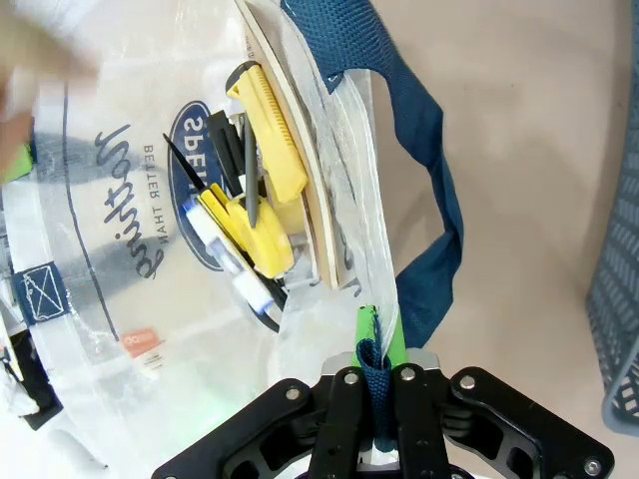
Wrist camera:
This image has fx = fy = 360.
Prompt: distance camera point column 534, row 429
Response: 7.4 cm

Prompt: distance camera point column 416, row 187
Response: 29.0 cm

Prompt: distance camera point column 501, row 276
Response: 26.8 cm

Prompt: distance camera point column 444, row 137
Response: 26.9 cm

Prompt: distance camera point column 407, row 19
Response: 25.9 cm

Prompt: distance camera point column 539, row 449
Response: 6.7 cm

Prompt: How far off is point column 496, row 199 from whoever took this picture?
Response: 25.9 cm

